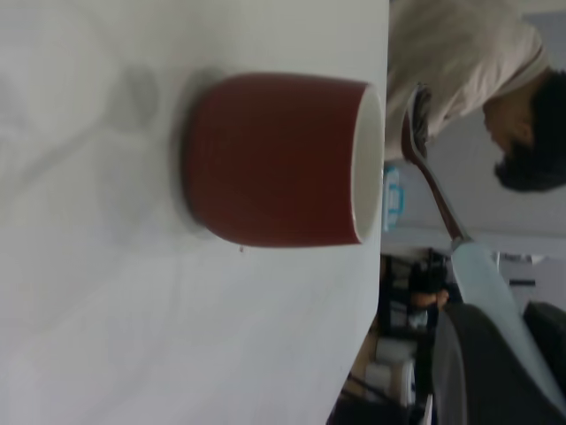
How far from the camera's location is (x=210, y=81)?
0.965 feet

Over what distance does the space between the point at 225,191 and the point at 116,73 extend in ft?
0.230

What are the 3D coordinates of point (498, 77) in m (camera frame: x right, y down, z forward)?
(0.419, -0.283, 1.094)

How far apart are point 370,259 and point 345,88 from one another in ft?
1.817

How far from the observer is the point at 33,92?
0.182 m

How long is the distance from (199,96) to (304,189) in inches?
3.31

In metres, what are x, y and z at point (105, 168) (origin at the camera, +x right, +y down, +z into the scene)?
(-0.074, -0.020, 0.219)

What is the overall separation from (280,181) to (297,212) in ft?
0.053

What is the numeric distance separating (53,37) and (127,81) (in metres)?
0.042

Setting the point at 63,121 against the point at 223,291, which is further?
the point at 223,291

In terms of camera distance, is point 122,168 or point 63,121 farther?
point 122,168

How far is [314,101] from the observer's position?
25.0 cm

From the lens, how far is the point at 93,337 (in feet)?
0.720

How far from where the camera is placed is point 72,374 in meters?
0.210

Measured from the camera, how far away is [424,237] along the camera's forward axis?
1600mm

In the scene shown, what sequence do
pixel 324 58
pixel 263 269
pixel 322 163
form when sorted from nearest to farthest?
pixel 322 163 → pixel 263 269 → pixel 324 58

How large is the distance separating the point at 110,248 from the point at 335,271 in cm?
38.8

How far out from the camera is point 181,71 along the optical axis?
0.267m

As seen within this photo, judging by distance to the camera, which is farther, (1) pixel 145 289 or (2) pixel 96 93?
(1) pixel 145 289

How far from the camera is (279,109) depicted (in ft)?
0.822

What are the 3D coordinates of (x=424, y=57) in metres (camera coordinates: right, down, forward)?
(0.262, -0.312, 1.052)

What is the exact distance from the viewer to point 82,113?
0.205m

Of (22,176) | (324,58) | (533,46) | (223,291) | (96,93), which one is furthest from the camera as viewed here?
(533,46)
